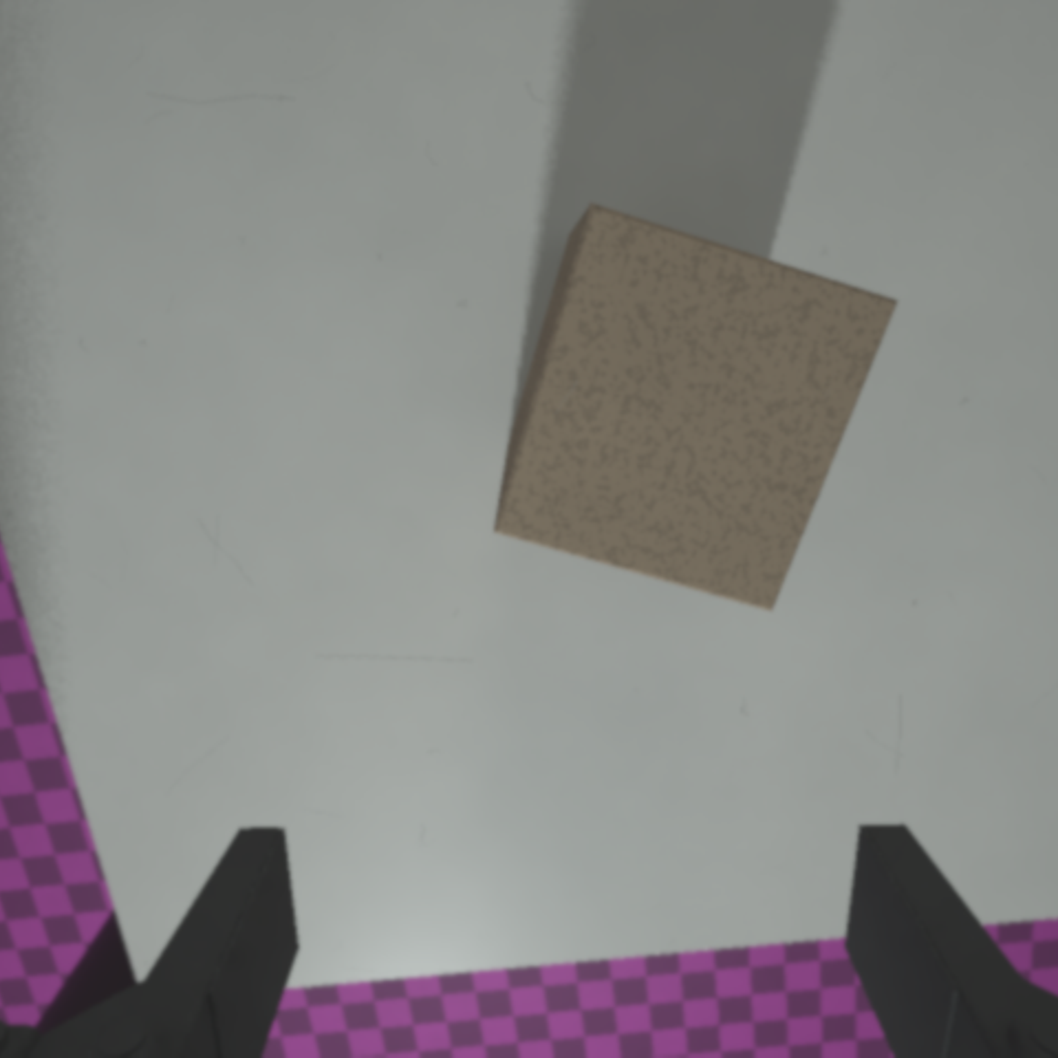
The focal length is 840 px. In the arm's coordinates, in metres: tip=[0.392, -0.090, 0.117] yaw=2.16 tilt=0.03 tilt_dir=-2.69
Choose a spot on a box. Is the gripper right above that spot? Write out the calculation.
Box: pixel (684, 406)
Going straight down, the gripper lands at: (551, 574)
Offset right in the picture ≈ 0.023 m
Offset up in the picture ≈ 0.067 m
Picture right, in the arm's axes = (cos(yaw), sin(yaw)) = (cos(2.16), sin(2.16)) = (-0.556, 0.831)
Picture up, in the arm's axes = (-sin(yaw), cos(yaw)) = (-0.831, -0.556)
Move = offset right × picture right + offset up × picture up = 0.023 × (-0.556, 0.831) + 0.067 × (-0.831, -0.556) = (-0.068, -0.018) m
Target = tip + move = (0.392, -0.090) + (-0.068, -0.018) = (0.324, -0.108) m
Length of the move = √((-0.068)² + (-0.018)²) = 0.070 m
Lined up (within 0.02 m)? 0.070 ≥ 0.02, so no
